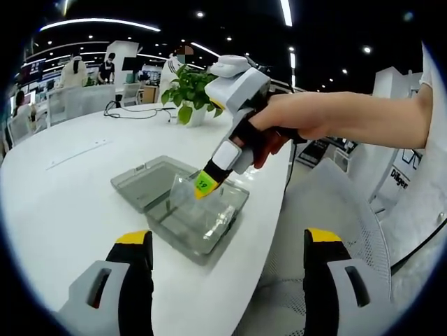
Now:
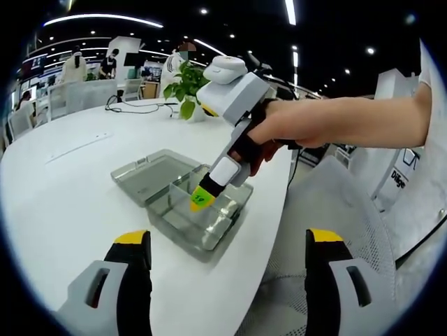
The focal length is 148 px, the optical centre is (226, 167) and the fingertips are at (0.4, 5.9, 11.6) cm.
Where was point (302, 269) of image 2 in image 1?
[300, 272]
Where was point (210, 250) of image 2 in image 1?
[207, 254]
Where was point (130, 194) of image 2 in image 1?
[129, 200]
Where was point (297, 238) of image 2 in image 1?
[295, 242]
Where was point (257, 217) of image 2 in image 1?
[253, 220]
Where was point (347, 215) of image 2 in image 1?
[344, 217]
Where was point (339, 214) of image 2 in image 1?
[336, 216]
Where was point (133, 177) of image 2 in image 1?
[132, 183]
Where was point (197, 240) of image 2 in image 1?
[194, 244]
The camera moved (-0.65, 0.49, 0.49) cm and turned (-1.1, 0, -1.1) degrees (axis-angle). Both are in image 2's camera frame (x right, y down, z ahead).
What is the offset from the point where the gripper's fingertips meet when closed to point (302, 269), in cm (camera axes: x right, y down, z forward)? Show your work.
Same point in image 1: (300, 272)
Lens distortion: too large to triangulate
Depth ≈ 16.5 cm
Right of the camera ≈ 11.7 cm
Down from the camera ≈ 15.7 cm
Offset = (right, down, depth) - fingertips = (11.7, 15.7, 16.5) - (0.4, 5.9, 11.6) = (11.3, 9.8, 4.9) cm
Between the fingers? no
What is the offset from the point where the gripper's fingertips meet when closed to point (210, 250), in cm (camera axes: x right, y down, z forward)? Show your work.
Same point in image 1: (207, 254)
Lens distortion: too large to triangulate
Depth ≈ 14.7 cm
Right of the camera ≈ -1.8 cm
Down from the camera ≈ 9.4 cm
Offset = (right, down, depth) - fingertips = (-1.8, 9.4, 14.7) - (0.4, 5.9, 11.6) = (-2.2, 3.5, 3.1) cm
Between the fingers? no
